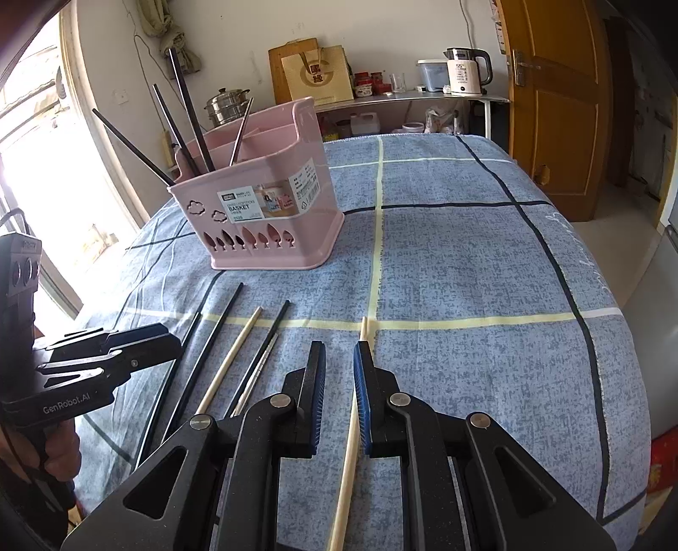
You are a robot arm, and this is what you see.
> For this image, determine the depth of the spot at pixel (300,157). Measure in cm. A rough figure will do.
approximately 19 cm
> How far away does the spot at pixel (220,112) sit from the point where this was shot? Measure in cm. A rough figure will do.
approximately 111 cm
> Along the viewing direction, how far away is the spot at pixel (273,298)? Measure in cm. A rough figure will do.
approximately 22 cm
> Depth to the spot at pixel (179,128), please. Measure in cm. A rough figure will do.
approximately 122 cm
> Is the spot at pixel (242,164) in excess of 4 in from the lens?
yes
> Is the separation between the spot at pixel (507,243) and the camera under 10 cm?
no
